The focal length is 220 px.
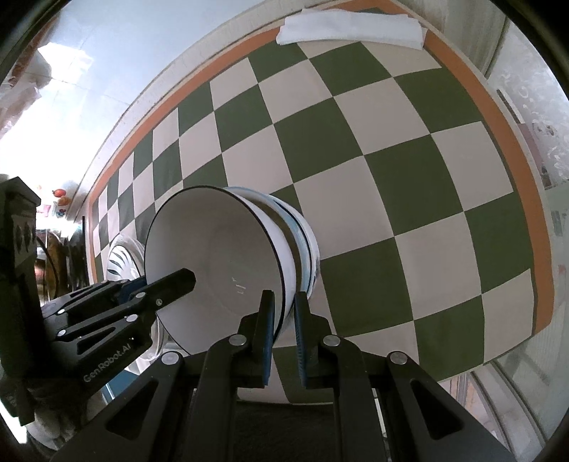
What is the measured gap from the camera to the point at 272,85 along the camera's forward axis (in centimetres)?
23.5

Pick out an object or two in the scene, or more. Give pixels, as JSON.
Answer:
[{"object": "folded white cloth", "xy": [349, 30]}]

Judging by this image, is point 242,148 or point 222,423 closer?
point 222,423

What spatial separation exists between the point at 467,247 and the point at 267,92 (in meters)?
0.287

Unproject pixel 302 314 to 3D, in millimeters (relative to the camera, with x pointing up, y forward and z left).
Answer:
(-33, 95, -9)

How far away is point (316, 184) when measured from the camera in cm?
21.4

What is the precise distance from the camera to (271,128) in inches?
9.23

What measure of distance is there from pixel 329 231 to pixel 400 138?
0.121 m

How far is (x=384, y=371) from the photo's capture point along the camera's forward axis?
0.062 m

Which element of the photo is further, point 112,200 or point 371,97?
point 112,200

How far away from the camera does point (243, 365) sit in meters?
0.067

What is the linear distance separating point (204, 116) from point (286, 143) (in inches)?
6.17

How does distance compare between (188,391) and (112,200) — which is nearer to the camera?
(188,391)

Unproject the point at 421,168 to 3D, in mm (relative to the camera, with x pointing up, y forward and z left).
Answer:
(68, 171, -131)

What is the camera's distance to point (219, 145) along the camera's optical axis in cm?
26.5

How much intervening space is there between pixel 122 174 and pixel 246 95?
34.8 centimetres

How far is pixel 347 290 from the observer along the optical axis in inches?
7.88

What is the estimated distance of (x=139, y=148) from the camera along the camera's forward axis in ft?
1.183
